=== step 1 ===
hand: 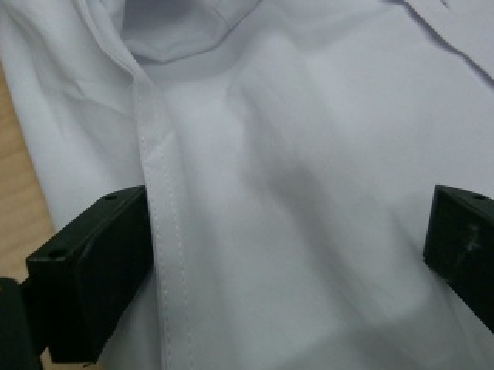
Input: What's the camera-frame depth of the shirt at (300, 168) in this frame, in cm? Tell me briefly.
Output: 9.9 cm from the camera.
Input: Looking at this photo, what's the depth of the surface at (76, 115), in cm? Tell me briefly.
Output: Around 10.8 cm.
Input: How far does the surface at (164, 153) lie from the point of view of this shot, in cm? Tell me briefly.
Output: The camera is 9.9 cm from the surface at (164, 153).
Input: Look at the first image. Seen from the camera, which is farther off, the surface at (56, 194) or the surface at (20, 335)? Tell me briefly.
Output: Farther: the surface at (56, 194)
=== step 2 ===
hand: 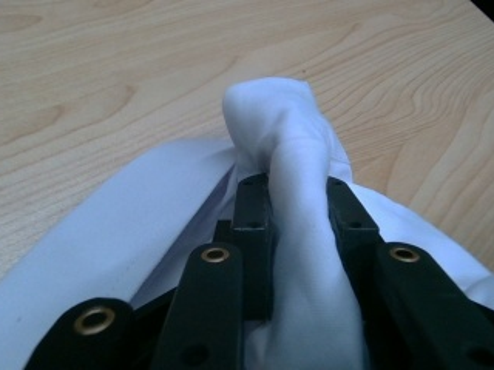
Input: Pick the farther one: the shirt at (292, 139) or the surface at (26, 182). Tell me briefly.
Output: That would be the surface at (26, 182).
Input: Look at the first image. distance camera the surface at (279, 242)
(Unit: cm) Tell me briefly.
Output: 9.5 cm from the camera.
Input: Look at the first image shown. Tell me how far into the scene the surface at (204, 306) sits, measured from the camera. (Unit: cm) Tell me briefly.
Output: Somewhere near 8.6 cm.
